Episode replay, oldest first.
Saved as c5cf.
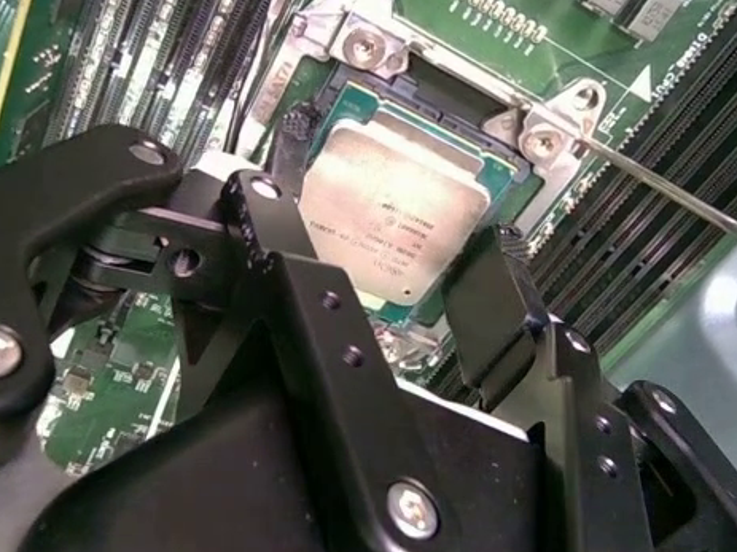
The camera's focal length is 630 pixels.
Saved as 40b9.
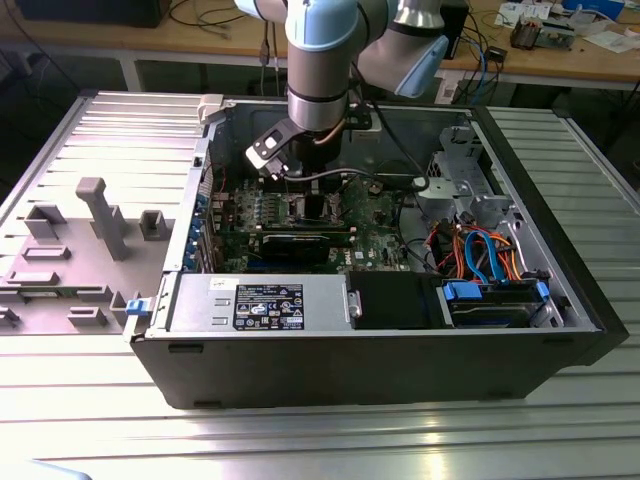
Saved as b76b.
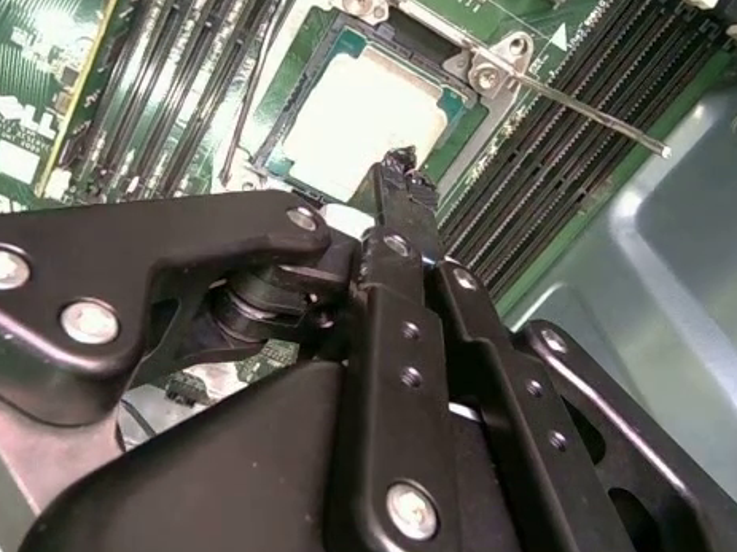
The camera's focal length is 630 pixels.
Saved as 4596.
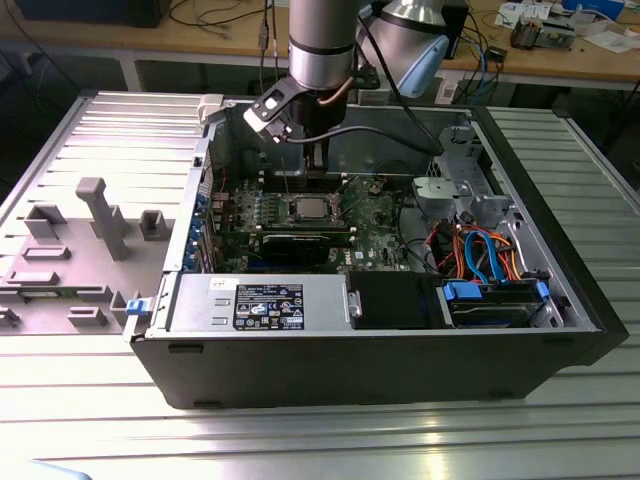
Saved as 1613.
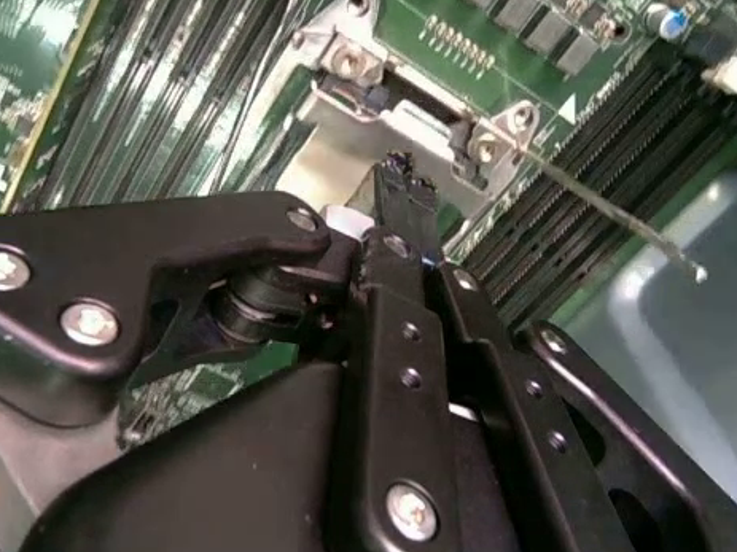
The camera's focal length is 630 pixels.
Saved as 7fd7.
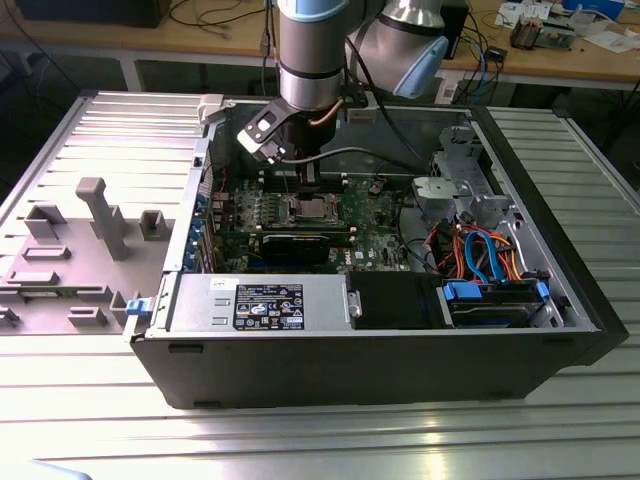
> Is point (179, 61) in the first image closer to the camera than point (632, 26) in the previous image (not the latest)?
Yes.
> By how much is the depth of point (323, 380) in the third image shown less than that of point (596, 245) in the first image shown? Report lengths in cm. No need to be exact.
8 centimetres.
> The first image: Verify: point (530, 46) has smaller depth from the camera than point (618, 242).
Yes.
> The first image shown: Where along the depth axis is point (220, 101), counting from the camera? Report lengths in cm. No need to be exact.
Approximately 14 centimetres.
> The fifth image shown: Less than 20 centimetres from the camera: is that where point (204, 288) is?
Yes.
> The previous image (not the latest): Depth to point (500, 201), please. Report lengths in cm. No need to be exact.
Approximately 19 centimetres.
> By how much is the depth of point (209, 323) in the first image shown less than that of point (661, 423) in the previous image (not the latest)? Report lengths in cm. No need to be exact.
6 centimetres.
